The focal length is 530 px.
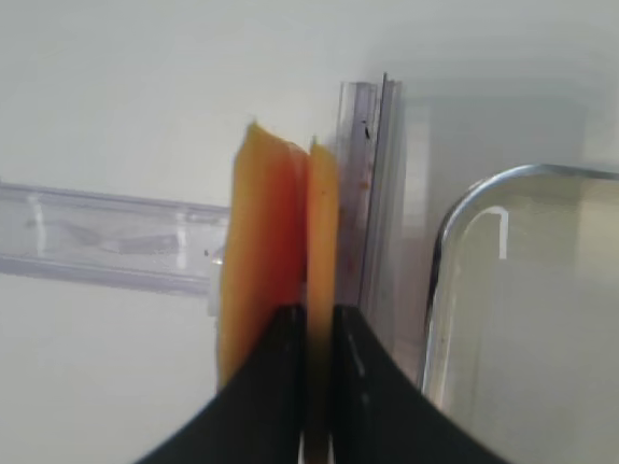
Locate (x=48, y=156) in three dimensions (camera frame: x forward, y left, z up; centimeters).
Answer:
(20.1, 9.9, 2.9)

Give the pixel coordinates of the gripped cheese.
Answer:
(323, 219)

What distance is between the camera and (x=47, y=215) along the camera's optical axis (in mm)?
205

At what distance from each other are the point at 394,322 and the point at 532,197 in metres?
0.07

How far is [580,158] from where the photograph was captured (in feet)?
0.58

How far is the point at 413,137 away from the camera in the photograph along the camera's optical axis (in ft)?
0.60

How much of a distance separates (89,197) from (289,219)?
0.11 m

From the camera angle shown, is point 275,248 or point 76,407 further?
point 76,407

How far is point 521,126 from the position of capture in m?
0.18

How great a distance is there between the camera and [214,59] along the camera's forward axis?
0.618 ft

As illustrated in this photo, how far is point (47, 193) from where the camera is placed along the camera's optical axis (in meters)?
0.20

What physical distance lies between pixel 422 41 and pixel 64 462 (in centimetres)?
21.5

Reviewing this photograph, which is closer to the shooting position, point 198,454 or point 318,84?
point 198,454

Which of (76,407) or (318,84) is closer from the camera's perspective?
(318,84)

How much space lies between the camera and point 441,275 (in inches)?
7.35

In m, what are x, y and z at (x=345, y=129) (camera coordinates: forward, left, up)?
(0.186, -0.013, 0.036)

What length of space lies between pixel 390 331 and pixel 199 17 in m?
0.13

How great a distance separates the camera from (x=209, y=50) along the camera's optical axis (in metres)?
0.19
